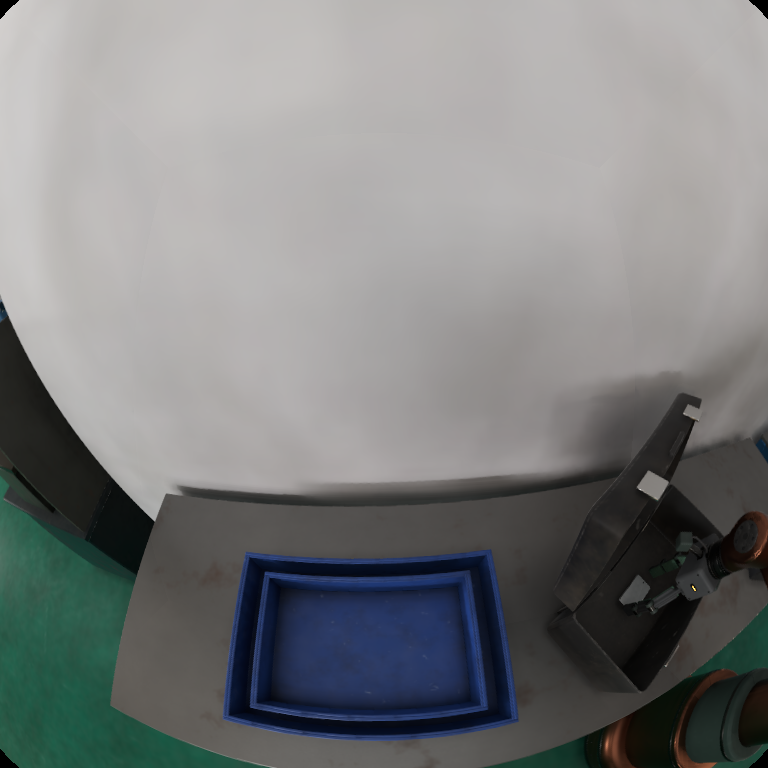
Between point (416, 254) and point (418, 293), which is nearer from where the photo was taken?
point (416, 254)

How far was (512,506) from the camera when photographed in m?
0.61

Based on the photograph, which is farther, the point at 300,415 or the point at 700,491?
the point at 700,491

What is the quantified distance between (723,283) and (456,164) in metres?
0.57

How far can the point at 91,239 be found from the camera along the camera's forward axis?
28.5 cm

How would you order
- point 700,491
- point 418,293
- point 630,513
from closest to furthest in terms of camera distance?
point 630,513
point 418,293
point 700,491

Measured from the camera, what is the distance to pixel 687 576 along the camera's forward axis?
260 millimetres

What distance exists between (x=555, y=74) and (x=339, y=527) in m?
0.80

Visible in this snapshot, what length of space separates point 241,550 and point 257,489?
149mm

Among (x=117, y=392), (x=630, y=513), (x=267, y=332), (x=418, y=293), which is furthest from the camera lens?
(x=117, y=392)

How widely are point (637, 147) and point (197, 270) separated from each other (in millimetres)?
589

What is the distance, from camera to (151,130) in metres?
0.22

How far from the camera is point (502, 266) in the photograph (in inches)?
13.92

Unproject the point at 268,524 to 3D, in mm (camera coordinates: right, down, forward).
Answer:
(-241, 293, 593)

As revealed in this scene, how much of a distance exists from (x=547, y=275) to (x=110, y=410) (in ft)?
2.68

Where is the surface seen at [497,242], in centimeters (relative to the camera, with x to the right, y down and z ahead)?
(13.3, -16.6, 33.4)

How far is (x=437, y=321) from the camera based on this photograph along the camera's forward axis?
1.321 feet

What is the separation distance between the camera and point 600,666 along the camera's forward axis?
0.27 meters

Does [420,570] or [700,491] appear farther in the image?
[700,491]

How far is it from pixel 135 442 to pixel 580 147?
0.94 meters

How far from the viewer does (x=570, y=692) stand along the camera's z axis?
0.29 meters

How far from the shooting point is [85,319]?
362 mm

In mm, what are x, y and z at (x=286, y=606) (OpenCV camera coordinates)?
(-173, 395, 454)
